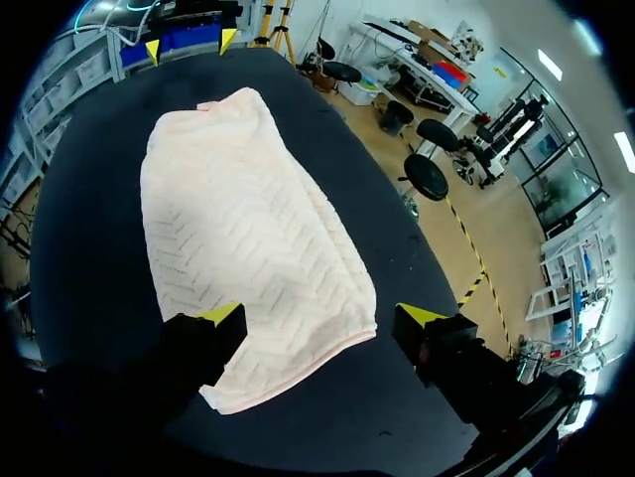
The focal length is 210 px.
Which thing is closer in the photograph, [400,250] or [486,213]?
[400,250]

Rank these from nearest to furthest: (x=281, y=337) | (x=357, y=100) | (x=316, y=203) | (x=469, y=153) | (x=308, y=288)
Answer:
(x=281, y=337) → (x=308, y=288) → (x=316, y=203) → (x=357, y=100) → (x=469, y=153)

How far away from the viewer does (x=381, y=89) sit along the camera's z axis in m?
1.751

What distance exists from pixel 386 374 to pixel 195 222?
10.54 inches

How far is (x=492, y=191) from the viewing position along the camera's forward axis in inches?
80.07

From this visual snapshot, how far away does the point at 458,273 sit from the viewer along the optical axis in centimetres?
128.4

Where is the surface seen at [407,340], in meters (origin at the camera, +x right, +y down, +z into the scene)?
(0.040, 0.049, 0.084)

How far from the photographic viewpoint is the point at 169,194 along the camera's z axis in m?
0.177

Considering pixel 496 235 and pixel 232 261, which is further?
pixel 496 235

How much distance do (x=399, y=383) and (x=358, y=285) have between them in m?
0.137

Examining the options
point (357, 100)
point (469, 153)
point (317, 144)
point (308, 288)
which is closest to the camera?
point (308, 288)

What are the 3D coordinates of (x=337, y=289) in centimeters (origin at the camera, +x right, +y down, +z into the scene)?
(1.6, 5.6, 21.6)

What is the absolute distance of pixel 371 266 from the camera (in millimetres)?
246

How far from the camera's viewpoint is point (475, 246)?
1.465 metres

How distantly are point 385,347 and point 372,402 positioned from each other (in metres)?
0.072

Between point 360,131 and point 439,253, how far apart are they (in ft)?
3.731

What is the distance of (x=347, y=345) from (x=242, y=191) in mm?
189

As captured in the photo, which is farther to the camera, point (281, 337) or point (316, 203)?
point (316, 203)

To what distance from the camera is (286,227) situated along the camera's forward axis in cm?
22.3

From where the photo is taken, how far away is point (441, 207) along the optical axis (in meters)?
1.510

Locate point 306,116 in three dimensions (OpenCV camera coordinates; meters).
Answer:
(-0.029, -0.209, 0.322)

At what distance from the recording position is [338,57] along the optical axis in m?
1.733

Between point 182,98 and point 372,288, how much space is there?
46.2cm
